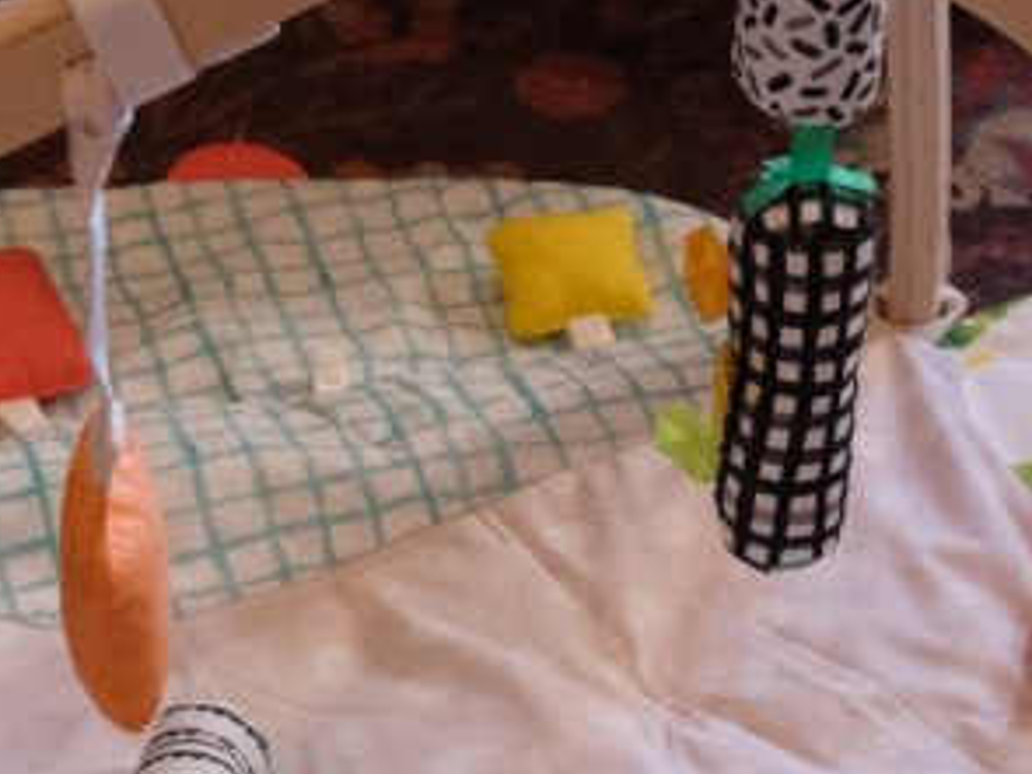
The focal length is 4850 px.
Looking through the camera, the point at x=655, y=502 is about one hundred ninety centimetres away.
The z-distance from the camera to the hanging white cord located at x=89, y=180 is one hundred forty centimetres.
From the lens, the point at x=8, y=344 is about one hundred ninety-seven centimetres away.
Comparing the hanging toy located at x=106, y=471 and the point at x=582, y=677, the smaller distance from the camera belongs to the hanging toy located at x=106, y=471.
Between the point at x=397, y=369 and the black and white patterned cylinder toy located at x=795, y=355, the one closer to the camera is the black and white patterned cylinder toy located at x=795, y=355.
